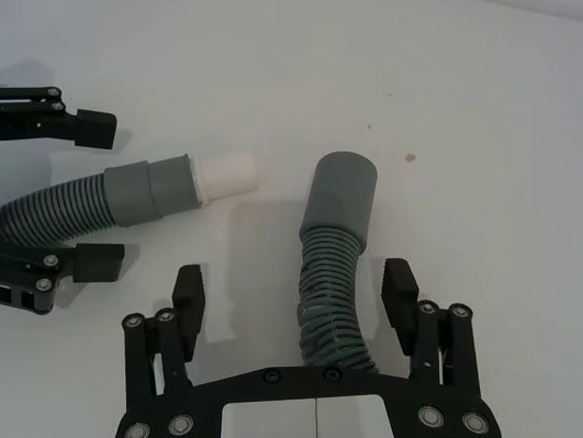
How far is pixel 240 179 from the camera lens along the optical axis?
16.9 cm

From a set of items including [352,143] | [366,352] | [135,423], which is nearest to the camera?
[135,423]

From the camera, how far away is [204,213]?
0.18 meters

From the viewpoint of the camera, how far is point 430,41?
8.88 inches

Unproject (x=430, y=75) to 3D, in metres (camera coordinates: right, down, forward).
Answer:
(0.068, -0.070, 0.212)

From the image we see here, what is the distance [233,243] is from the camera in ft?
0.55

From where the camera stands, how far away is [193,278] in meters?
0.16

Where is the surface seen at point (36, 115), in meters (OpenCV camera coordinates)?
(-0.102, -0.041, 0.168)

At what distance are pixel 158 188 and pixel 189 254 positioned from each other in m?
0.03

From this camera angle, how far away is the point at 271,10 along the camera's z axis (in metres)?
0.25

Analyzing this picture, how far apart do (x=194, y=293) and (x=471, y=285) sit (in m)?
0.10

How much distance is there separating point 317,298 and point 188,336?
0.05m

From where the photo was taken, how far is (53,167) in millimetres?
193

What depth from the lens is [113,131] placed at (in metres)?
0.18

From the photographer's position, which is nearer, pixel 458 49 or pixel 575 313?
pixel 575 313

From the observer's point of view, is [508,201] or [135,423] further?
[508,201]

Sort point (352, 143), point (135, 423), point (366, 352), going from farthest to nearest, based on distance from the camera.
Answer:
point (352, 143) > point (366, 352) > point (135, 423)

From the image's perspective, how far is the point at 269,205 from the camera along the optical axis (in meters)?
0.18

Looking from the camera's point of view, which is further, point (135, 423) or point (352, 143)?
point (352, 143)

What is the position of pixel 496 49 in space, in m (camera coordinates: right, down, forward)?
(0.103, -0.085, 0.220)

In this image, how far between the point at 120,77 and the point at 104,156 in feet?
0.18

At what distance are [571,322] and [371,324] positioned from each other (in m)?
0.07

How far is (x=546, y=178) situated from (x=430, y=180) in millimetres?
46
